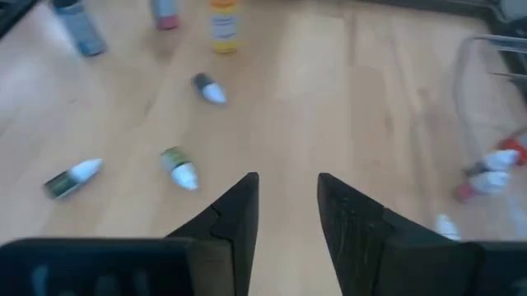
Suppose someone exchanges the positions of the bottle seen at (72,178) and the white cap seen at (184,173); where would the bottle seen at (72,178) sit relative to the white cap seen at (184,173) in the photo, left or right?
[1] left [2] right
2
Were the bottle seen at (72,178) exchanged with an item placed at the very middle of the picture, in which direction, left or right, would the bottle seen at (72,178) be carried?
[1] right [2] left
1
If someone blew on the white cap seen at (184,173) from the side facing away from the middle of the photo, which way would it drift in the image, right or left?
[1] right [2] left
1
